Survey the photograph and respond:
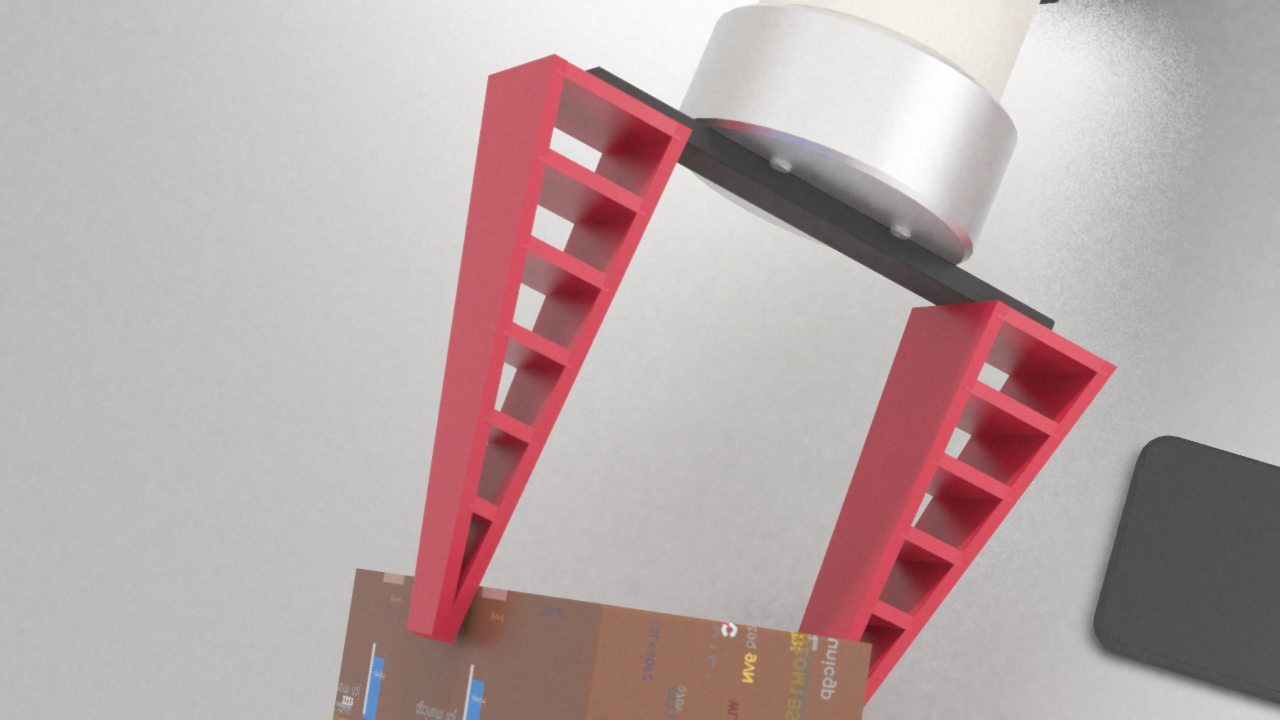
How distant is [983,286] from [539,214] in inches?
10.73

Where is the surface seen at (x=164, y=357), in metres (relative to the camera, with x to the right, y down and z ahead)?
(-0.151, -0.001, 0.881)

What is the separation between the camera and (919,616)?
63.5cm

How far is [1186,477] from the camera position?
855 mm

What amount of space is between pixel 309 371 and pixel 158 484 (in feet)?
0.194

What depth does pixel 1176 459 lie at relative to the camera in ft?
2.810

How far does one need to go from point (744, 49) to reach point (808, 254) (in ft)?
0.892

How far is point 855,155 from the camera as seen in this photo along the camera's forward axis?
60.4 cm

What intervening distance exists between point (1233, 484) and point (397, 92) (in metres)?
0.297

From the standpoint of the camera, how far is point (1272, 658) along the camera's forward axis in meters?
0.836

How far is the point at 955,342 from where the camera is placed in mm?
646

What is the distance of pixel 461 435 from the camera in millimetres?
599

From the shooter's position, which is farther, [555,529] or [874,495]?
[555,529]

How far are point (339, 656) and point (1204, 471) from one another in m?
0.273

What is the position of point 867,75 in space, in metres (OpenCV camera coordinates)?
(0.050, -0.062, 0.608)

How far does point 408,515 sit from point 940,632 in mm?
169

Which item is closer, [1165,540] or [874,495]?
[874,495]

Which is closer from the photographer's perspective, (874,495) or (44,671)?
(874,495)

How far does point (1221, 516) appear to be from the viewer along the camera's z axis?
85.0 centimetres

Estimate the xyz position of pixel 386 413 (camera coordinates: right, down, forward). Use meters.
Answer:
(-0.080, 0.017, 0.874)

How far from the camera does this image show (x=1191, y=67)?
2.978ft
